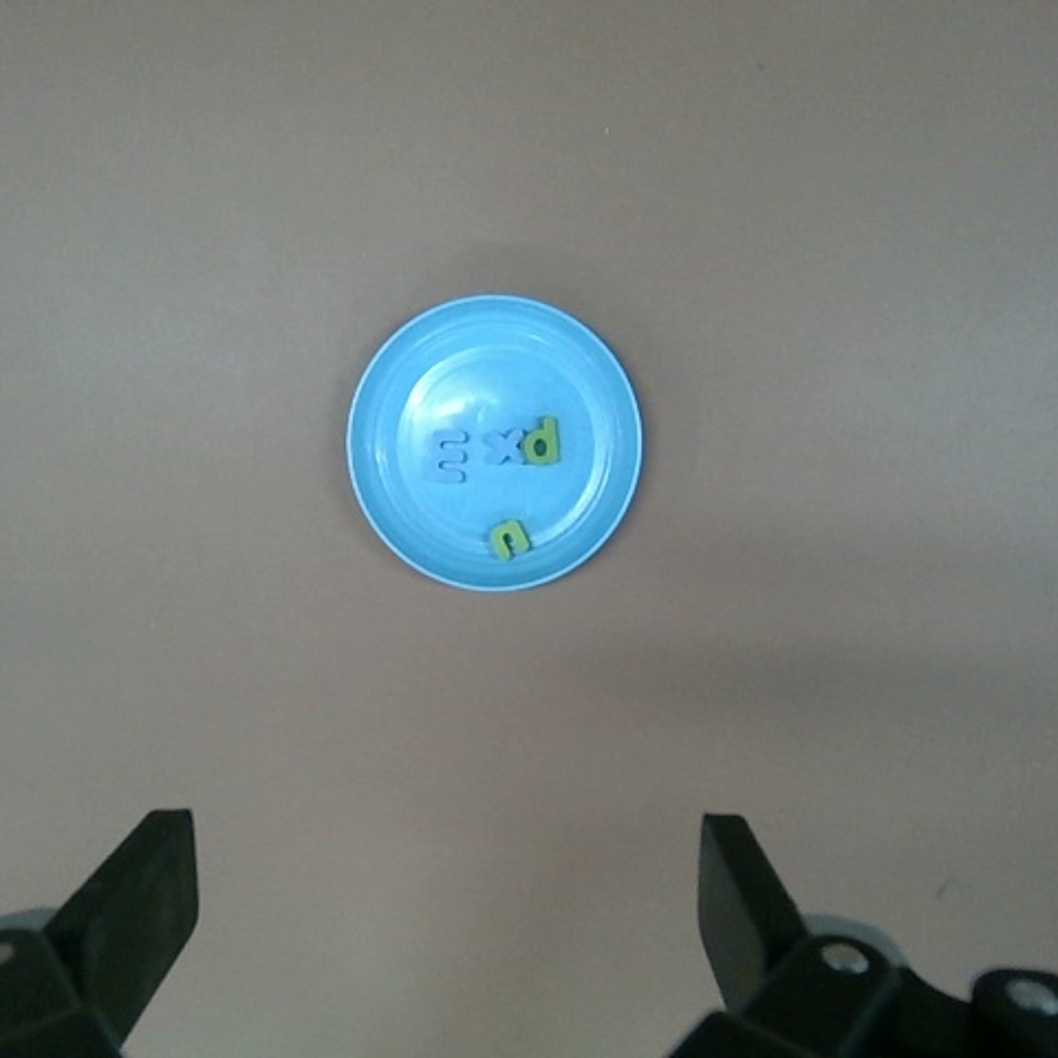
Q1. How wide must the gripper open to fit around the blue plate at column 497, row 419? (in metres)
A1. Close to 0.198 m.

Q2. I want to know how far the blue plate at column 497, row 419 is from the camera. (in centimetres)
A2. Maybe 59.1 cm.

